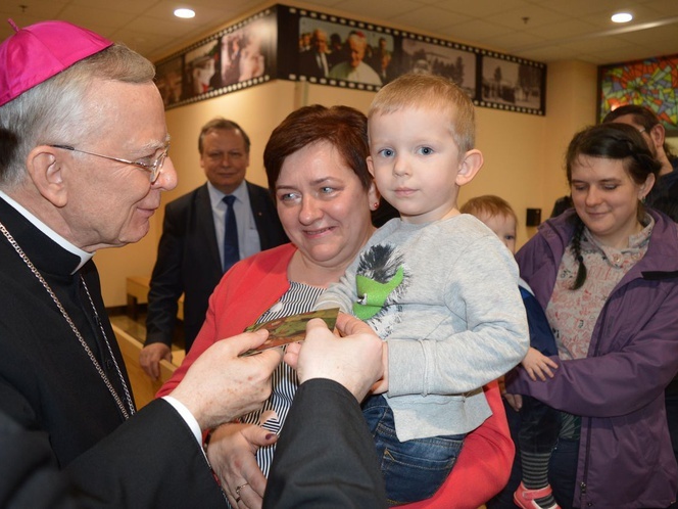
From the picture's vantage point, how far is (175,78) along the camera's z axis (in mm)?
8820

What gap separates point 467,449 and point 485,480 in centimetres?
9

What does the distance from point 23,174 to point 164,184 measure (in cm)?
34

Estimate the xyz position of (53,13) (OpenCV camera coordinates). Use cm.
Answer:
(-359, -303, 709)

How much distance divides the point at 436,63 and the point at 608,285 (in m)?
6.05

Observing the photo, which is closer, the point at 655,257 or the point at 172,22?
the point at 655,257

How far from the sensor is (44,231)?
1350 millimetres

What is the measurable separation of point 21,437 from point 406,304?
0.92 m

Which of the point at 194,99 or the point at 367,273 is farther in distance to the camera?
the point at 194,99

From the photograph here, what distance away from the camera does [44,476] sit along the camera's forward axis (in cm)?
79

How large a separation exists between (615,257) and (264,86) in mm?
5091

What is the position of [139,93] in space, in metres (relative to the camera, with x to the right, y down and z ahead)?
(-0.50, -0.40, 1.40)

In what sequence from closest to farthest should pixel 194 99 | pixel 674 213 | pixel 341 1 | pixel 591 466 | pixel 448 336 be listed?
pixel 448 336 → pixel 591 466 → pixel 674 213 → pixel 341 1 → pixel 194 99

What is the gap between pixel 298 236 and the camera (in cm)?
188

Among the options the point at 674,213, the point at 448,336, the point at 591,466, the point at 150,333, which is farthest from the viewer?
the point at 150,333

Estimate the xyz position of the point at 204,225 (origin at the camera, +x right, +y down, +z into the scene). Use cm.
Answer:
(-94, -20, 390)

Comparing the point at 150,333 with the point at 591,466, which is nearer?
the point at 591,466

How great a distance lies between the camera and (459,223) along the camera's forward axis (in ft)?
4.84

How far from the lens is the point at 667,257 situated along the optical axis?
2.09 metres

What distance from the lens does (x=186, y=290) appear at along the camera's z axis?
3.86 m

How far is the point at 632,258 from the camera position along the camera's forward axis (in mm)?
2265

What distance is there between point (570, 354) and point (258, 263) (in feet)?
4.29

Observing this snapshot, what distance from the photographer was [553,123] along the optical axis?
910cm
